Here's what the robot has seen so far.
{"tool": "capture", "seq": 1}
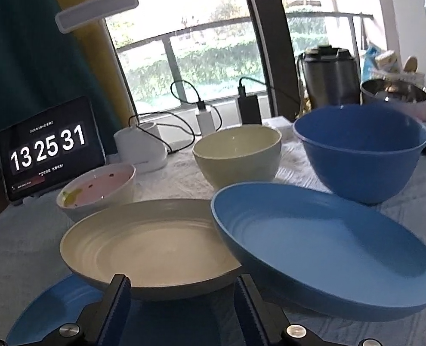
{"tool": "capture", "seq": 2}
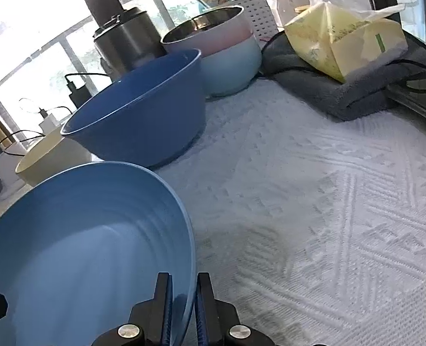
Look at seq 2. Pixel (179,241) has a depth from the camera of 13.0cm.
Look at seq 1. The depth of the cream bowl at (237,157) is 29.2cm.
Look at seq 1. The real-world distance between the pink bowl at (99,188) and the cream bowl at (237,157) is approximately 22.1cm.
